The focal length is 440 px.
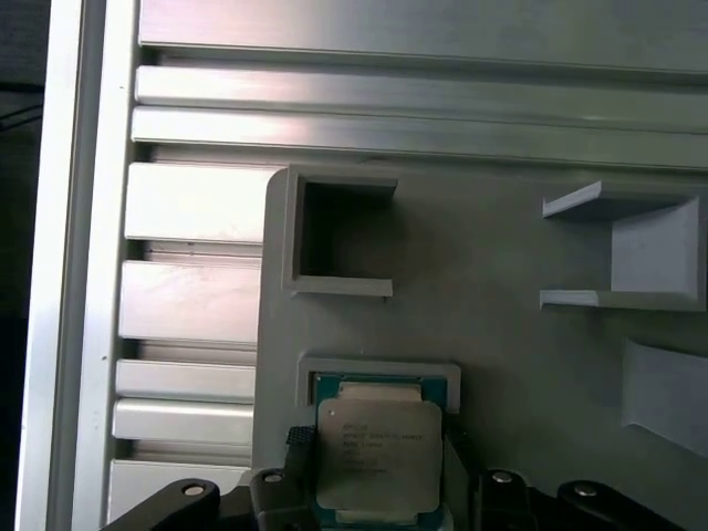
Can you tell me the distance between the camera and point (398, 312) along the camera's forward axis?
6.63 inches

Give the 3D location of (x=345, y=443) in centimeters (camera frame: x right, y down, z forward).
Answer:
(-0.2, 5.8, 14.8)

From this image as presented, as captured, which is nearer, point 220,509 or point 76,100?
point 220,509

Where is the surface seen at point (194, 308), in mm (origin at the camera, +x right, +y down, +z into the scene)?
(-63, 15, 176)

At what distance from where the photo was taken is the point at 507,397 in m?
0.167

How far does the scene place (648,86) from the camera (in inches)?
7.10

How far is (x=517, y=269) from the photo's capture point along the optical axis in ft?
0.555

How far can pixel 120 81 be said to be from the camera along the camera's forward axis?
0.178 m

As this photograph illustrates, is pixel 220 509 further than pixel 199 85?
No

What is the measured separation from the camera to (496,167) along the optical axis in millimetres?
178

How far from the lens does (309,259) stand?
153 mm

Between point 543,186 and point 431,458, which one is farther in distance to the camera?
point 543,186

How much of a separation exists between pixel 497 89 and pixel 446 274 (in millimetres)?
80

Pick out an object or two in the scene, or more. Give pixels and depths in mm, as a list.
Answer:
- grey holder (377,367): 158 mm
- cpu (379,447): 148 mm

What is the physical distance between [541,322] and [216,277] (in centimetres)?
12.9

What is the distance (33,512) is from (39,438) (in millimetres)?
29

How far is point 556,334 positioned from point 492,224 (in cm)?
4.9

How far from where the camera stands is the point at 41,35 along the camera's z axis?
1.054 metres
